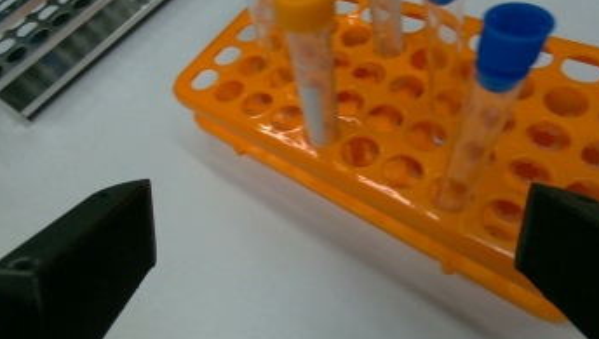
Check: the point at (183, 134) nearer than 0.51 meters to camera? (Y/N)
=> Y
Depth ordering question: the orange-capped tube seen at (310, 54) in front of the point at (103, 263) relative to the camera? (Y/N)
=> N
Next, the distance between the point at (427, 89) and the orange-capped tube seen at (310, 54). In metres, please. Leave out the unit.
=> 0.08
